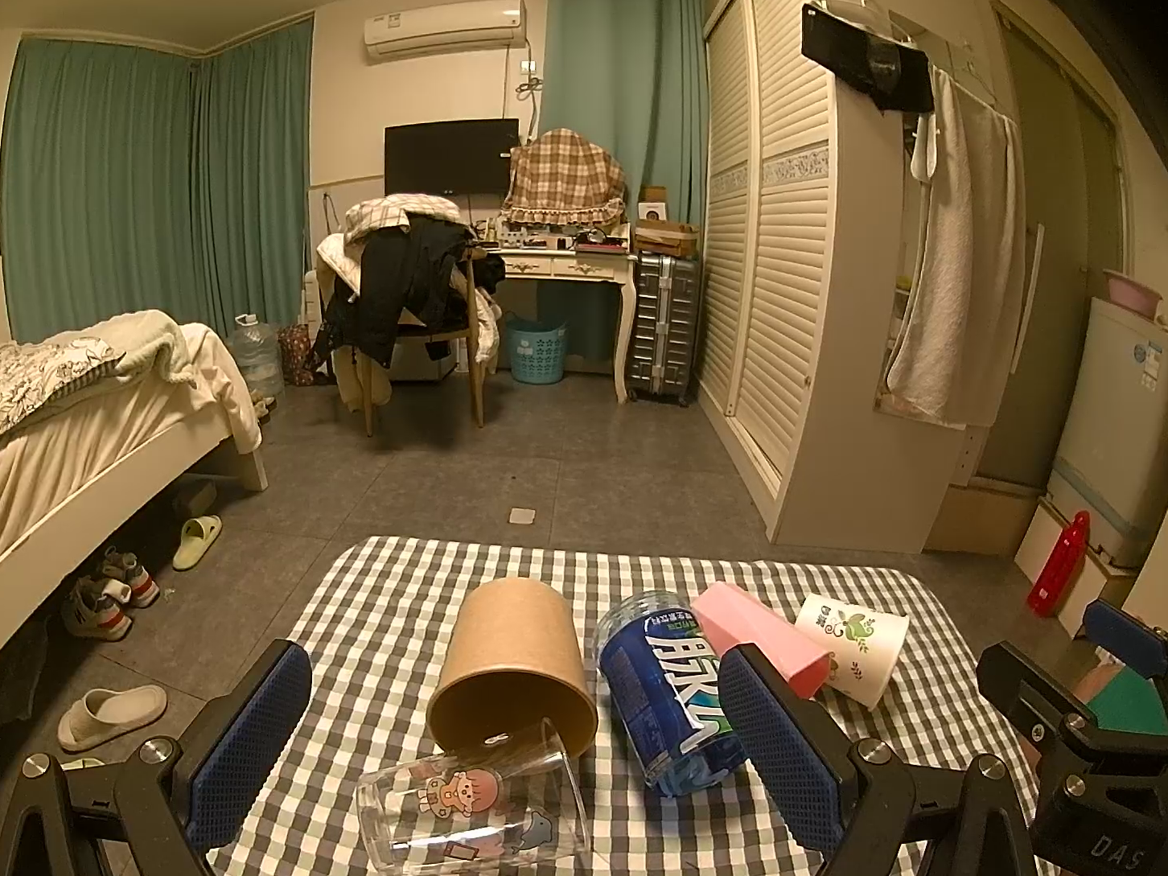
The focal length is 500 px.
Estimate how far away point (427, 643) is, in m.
0.332
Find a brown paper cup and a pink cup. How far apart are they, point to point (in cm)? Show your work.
Brown paper cup: pixel (512, 671), depth ≈ 21.4 cm
Pink cup: pixel (730, 616), depth ≈ 28.3 cm
Gap across the image ≈ 13.7 cm
Depth gap = 28.3 - 21.4 = 6.9 cm
Straight-line distance = √(gap across the image² + depth gap²) = √(13.7² + 6.9²) = 15.3 cm
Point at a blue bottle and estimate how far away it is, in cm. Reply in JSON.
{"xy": [659, 667], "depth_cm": 23.9}
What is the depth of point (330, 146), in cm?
221.3
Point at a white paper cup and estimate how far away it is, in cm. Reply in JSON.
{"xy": [864, 642], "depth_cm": 25.0}
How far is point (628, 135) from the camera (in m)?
1.966
